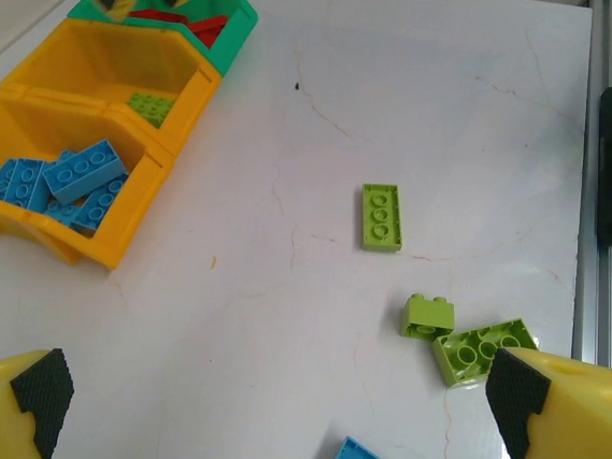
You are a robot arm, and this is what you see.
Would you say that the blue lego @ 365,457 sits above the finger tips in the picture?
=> No.
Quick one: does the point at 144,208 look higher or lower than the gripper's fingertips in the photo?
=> Higher.
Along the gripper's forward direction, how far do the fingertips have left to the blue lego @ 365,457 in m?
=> 0.10m.
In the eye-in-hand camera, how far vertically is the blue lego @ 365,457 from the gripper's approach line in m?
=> Down: 0.18m.
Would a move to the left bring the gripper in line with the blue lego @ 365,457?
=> No.
